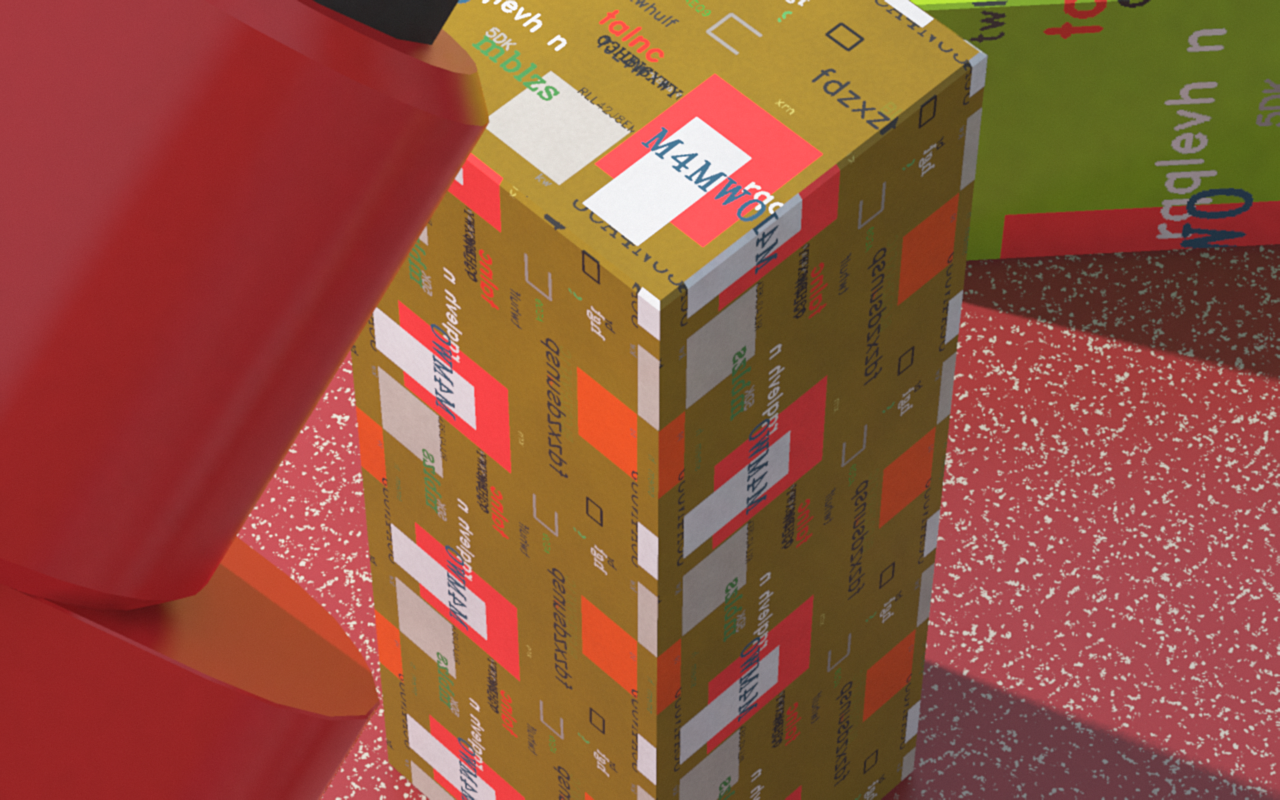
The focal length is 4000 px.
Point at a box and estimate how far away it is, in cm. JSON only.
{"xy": [673, 403], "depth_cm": 56.4}
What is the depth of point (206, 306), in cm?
30.7
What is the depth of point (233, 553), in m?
0.361
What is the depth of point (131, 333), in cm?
30.5
